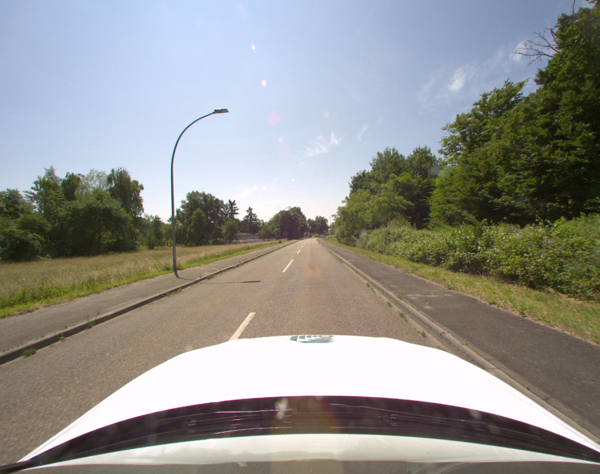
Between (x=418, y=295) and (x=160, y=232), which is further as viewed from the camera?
(x=160, y=232)

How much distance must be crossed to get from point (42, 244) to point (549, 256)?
193ft

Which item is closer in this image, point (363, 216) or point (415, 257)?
point (415, 257)

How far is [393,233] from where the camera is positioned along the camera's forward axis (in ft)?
72.4

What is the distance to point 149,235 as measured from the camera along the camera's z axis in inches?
2736

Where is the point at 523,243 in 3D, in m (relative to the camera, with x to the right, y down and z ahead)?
(6.97, 0.21, 8.06)

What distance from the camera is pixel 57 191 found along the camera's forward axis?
4779cm

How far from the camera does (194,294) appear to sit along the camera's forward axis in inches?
301

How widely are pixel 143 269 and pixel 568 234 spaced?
17.6 m

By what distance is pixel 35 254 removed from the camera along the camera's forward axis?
4173 cm

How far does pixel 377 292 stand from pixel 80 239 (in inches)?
2300

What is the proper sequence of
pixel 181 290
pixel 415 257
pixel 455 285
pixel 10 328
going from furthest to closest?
pixel 415 257, pixel 181 290, pixel 455 285, pixel 10 328

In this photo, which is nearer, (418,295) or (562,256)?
(418,295)

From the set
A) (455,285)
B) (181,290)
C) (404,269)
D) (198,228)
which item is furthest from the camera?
(198,228)

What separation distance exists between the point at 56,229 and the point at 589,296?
5947 cm

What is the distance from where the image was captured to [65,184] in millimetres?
52499

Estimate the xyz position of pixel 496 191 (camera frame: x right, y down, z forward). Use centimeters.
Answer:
(1554, -354, 2049)

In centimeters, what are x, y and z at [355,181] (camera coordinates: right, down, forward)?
(1400, -1376, 6588)

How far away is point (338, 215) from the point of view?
44.2 metres

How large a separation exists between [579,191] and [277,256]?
1962cm

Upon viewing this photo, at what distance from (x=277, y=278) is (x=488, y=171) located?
68.3 feet

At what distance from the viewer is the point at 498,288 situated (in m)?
6.81

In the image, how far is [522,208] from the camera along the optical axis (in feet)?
60.1
